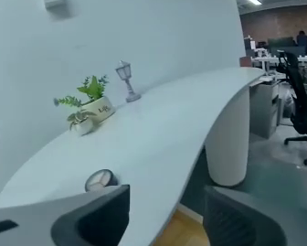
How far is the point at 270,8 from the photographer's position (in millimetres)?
2524

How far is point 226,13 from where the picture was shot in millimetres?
1132

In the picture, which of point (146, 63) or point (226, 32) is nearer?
point (146, 63)

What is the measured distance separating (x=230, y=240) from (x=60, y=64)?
2.400 ft

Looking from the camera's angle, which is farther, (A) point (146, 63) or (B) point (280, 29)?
(B) point (280, 29)

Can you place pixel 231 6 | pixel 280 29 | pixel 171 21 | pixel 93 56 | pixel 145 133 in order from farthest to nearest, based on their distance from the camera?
pixel 280 29 → pixel 231 6 → pixel 171 21 → pixel 93 56 → pixel 145 133

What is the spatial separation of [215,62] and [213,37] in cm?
23.2

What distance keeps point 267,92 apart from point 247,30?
4037 mm

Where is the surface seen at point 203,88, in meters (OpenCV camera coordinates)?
(0.196, -0.138, 0.514)

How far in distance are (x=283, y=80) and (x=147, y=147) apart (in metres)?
4.179

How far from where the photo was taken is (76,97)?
1.953ft

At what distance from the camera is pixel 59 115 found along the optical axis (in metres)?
0.566

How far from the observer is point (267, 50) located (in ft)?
8.252

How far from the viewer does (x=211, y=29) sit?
103.2 cm

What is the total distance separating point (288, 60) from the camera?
2.773 ft

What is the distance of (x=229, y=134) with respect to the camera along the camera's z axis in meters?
0.656

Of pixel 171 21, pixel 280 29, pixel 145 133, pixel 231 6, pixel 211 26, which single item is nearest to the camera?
pixel 145 133

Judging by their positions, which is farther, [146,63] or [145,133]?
[146,63]

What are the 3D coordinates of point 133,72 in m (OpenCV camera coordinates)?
(-0.110, -0.275, 0.731)

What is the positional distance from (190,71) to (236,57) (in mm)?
883

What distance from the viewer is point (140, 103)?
22.24 inches

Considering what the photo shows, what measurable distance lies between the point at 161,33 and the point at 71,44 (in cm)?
52.4

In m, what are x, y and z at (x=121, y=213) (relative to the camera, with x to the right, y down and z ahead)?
(-0.023, 0.060, 0.083)
